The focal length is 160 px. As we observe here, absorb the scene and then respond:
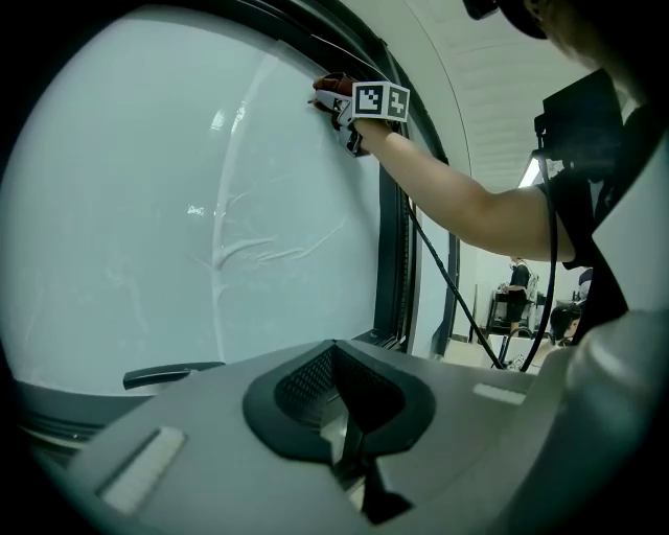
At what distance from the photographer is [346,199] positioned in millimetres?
346

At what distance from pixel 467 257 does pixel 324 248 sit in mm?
2906

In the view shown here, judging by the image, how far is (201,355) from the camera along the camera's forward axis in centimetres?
15.6

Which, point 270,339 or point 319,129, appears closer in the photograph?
point 270,339

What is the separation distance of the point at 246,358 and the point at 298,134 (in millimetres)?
404

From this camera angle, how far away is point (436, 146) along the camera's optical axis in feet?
4.652

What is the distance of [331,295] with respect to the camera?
32.5 cm

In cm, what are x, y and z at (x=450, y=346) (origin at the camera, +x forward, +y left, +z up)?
(191.8, -172.8, -121.7)

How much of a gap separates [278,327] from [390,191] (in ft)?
1.468

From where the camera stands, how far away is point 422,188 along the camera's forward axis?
25.0 centimetres

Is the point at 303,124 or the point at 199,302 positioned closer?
the point at 199,302

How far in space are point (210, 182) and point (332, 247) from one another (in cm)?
23.7

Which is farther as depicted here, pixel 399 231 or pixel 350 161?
pixel 399 231

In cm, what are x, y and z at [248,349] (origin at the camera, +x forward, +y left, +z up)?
(20.4, 13.1, -12.6)

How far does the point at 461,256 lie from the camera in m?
2.226

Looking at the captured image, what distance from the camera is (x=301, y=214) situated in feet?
0.875

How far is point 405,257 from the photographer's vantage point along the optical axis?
0.402 m

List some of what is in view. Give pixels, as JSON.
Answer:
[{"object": "glass", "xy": [125, 210]}, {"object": "person", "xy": [517, 298]}, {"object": "cloth", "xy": [332, 84]}]
